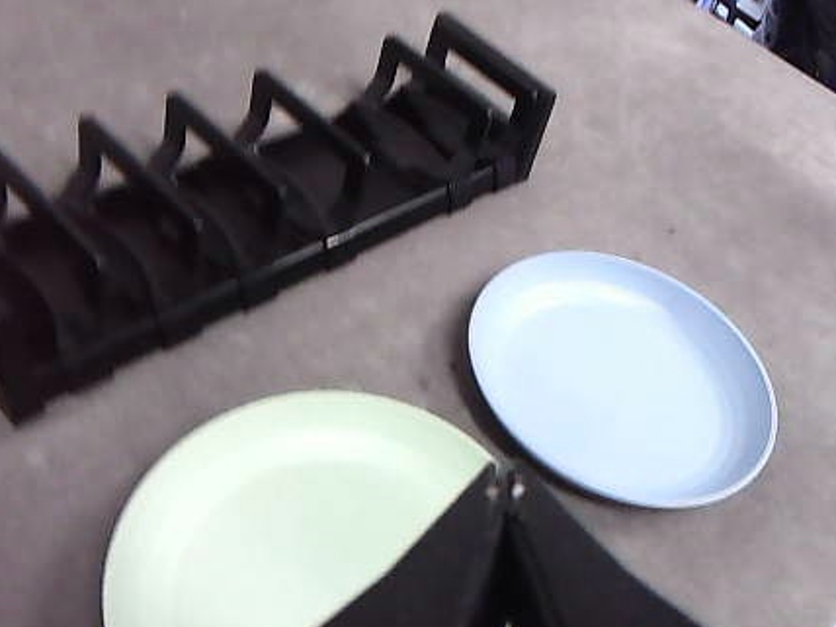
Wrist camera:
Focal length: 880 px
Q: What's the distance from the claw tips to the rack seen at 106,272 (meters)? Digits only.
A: 0.355
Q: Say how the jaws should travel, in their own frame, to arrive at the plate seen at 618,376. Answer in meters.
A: 0.072 right, then 0.164 down, then 0.402 forward
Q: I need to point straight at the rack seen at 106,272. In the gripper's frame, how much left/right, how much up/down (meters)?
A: 0.192 left, then 0.059 down
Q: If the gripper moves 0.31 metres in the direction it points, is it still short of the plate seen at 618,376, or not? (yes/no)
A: Yes
